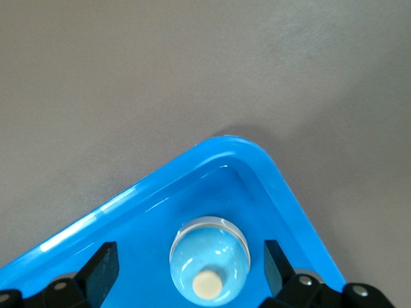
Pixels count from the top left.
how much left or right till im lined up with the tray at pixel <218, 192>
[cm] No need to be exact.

Right: 2cm.

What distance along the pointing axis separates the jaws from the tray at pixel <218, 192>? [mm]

About 42mm.

